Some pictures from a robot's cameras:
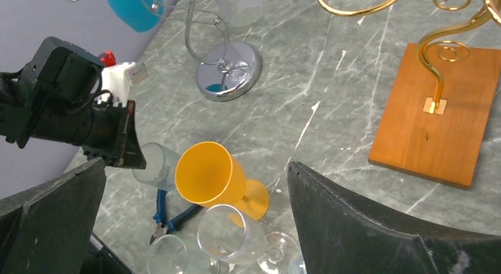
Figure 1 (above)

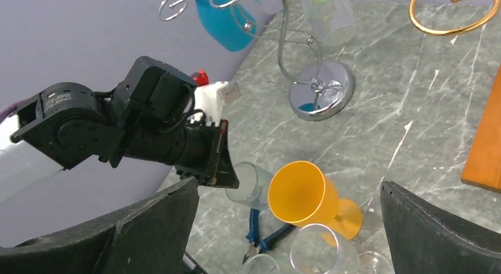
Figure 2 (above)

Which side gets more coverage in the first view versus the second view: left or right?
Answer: Right.
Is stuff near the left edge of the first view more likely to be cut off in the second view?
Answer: No.
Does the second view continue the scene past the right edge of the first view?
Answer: No.
